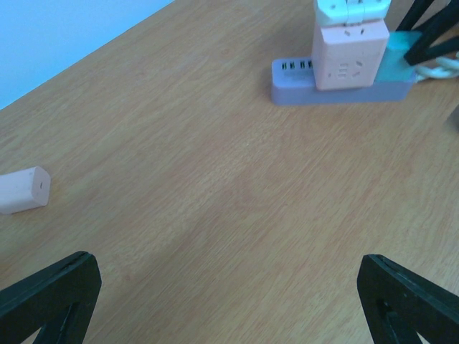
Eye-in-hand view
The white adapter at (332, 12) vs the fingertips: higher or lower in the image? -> higher
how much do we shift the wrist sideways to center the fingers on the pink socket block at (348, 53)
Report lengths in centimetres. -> right by 11.1
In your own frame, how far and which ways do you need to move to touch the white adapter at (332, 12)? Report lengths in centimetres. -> right by 9.2; up by 9.1; forward by 22.3
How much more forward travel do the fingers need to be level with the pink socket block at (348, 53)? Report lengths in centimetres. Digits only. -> 21.8
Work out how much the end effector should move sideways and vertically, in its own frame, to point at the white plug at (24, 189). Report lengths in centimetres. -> left by 21.1; down by 7.1
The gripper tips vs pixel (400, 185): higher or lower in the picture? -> lower
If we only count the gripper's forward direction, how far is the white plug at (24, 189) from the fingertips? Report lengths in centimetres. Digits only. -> 17.4
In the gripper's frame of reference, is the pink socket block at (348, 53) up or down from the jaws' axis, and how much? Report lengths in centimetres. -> up by 5.6
